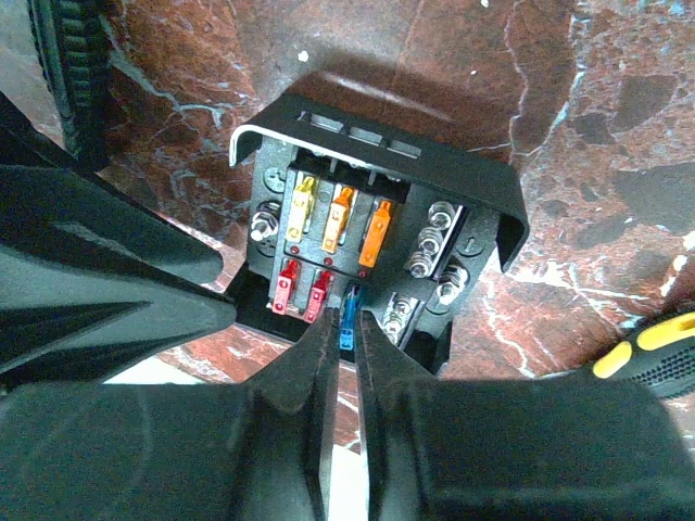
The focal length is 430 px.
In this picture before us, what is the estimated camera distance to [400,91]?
0.13 m

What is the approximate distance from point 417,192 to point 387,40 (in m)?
0.05

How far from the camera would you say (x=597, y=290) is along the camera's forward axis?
15.9 cm

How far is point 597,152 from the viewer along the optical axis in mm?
130

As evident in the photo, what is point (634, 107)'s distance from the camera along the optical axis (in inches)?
4.75

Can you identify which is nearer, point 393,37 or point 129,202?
point 393,37

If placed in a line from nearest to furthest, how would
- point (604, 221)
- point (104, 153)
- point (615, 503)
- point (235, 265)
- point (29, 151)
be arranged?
point (615, 503) < point (29, 151) < point (604, 221) < point (104, 153) < point (235, 265)

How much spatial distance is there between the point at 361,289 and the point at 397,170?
50 mm

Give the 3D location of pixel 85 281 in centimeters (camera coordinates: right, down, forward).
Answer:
(-7.5, 0.5, 11.9)

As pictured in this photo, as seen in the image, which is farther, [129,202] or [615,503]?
[129,202]

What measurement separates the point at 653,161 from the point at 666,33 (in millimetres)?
36

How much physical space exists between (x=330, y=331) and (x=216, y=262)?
7.9cm

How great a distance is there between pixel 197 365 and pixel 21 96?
0.521ft

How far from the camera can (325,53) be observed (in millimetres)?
132

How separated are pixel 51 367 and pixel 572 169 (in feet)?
0.58

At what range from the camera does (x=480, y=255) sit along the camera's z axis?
5.53 inches

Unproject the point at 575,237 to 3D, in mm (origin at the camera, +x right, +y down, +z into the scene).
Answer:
(79, -9, 148)

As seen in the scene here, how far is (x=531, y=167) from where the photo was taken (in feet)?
0.45

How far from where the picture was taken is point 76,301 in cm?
12.3

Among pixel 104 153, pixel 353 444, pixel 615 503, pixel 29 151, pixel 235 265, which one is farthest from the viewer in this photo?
pixel 353 444

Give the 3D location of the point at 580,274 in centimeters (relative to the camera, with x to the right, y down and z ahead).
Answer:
(8.5, 0.4, 15.6)

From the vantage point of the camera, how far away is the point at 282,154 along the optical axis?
0.14 m
